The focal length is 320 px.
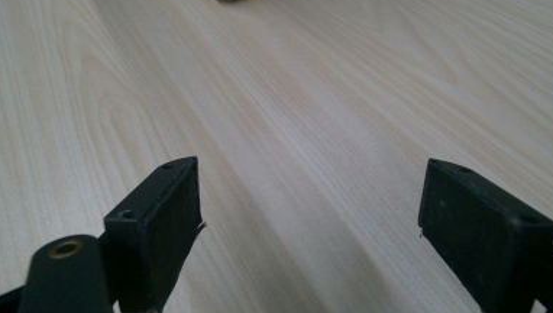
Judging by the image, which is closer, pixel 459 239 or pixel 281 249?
pixel 459 239

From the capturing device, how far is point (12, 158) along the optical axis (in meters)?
0.16

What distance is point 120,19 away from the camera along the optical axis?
21.7cm

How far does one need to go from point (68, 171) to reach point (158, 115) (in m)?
0.05

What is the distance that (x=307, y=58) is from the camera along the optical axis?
0.628 feet

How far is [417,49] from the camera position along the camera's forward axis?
0.19 metres

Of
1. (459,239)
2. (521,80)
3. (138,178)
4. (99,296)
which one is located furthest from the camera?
(521,80)

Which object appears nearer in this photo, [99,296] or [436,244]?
[99,296]

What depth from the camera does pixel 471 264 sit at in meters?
0.08

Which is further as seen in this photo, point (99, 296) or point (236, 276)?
point (236, 276)

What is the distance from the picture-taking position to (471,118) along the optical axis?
16.5cm

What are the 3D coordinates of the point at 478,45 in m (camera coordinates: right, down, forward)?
(0.126, -0.069, 0.192)

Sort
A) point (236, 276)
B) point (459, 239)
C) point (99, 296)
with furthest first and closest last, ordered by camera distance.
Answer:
point (236, 276)
point (459, 239)
point (99, 296)

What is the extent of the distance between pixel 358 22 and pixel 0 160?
221 millimetres

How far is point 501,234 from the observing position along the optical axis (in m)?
0.07

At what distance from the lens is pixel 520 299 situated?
67 millimetres

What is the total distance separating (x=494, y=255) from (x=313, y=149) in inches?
3.86

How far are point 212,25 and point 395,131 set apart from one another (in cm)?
13.8

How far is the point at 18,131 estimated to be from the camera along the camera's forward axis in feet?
0.56

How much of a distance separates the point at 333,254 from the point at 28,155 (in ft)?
0.53

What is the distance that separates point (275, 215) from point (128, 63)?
13.6cm

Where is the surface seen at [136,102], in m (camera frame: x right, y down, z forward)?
(-0.080, -0.031, 0.179)

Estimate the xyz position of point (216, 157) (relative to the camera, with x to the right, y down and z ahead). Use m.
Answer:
(-0.030, 0.000, 0.159)
